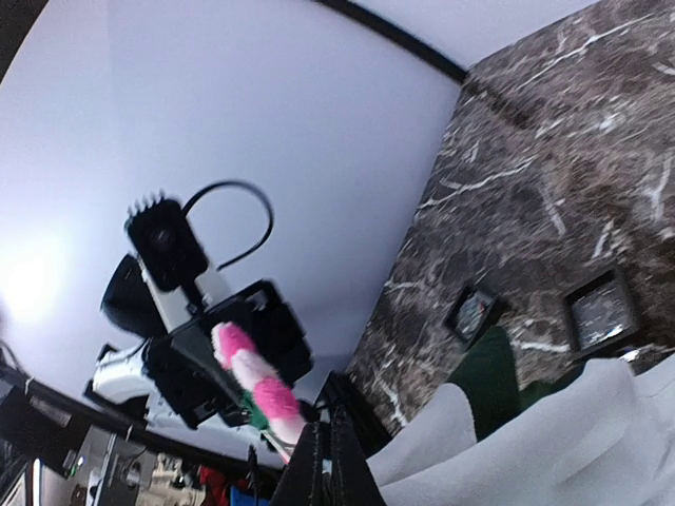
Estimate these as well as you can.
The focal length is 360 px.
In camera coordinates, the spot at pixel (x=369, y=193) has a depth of 696mm.
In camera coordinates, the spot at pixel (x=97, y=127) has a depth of 566mm.
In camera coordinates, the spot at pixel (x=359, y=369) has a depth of 646mm.
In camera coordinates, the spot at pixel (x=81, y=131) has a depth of 559mm.
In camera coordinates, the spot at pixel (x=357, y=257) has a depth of 705mm.
